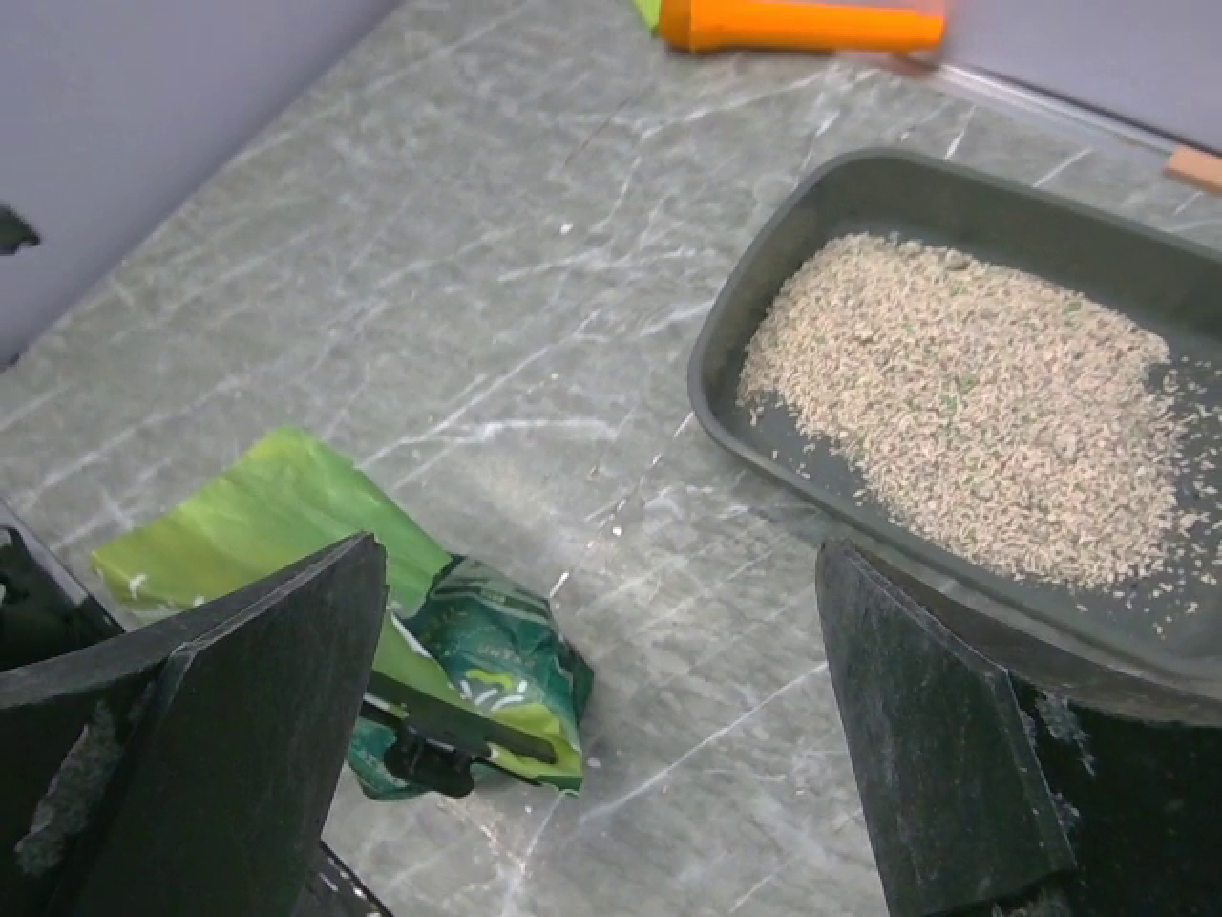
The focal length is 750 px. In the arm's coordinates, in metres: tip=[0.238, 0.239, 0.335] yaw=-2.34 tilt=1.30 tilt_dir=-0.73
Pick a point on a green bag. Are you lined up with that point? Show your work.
Green bag: pixel (472, 640)
Where the gripper would land, going straight down: (707, 711)
Error right in the image ≈ -0.109 m
Error up in the image ≈ 0.024 m
Image right, in the arm's axes = (cos(yaw), sin(yaw)) = (cos(-2.34), sin(-2.34)) = (-0.696, -0.718)
Image up, in the arm's axes = (-sin(yaw), cos(yaw)) = (0.718, -0.696)
Move = error right * image right + error up * image up = -0.109 * (-0.696, -0.718) + 0.024 * (0.718, -0.696) = (0.093, 0.062) m
Target = tip + move = (0.238, 0.239) + (0.093, 0.062) = (0.331, 0.301) m
Length of the move = sqrt(0.093^2 + 0.062^2) = 0.112 m
Lined up (within 0.02 m)? 0.112 >= 0.02, so no
